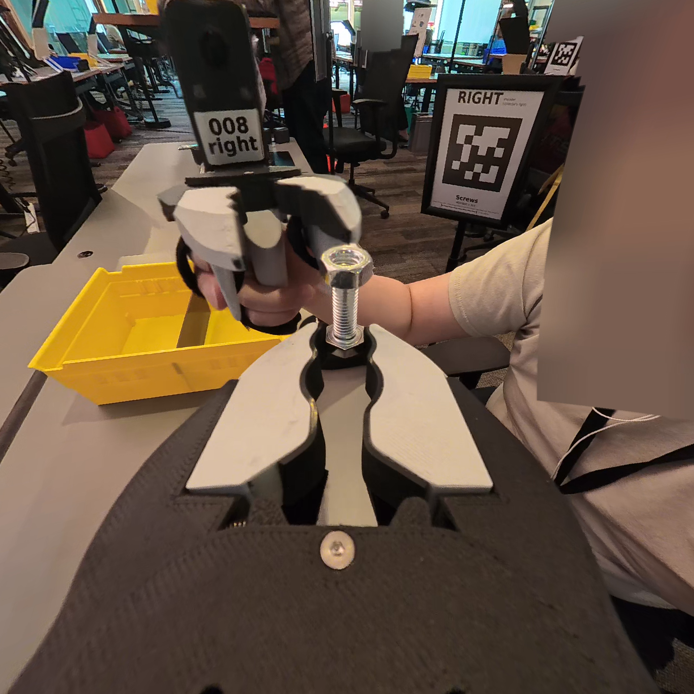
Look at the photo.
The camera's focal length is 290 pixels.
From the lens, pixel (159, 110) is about 486.5 centimetres away.
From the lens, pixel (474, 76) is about 61.5 centimetres away.
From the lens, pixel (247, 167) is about 20.9 centimetres away.
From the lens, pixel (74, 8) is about 404.5 centimetres away.
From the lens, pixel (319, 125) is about 189.7 centimetres away.
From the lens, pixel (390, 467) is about 6.8 centimetres away.
